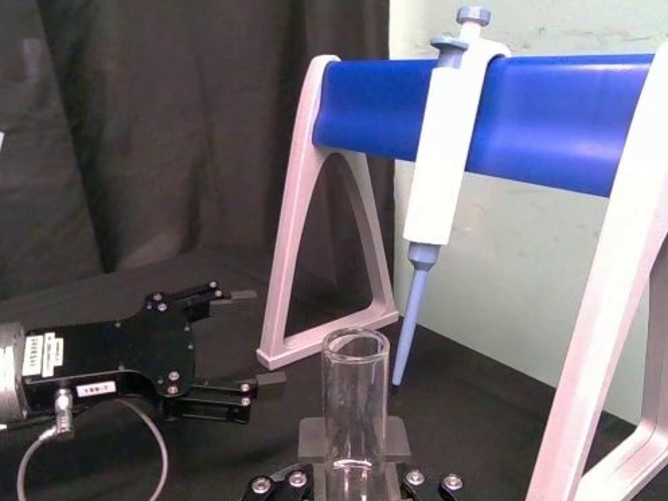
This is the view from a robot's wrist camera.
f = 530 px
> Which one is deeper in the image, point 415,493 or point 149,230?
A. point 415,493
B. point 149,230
B.
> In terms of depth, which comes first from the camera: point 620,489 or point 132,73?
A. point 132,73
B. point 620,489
B.
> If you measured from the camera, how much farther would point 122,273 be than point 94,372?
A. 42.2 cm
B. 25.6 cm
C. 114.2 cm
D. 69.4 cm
A.
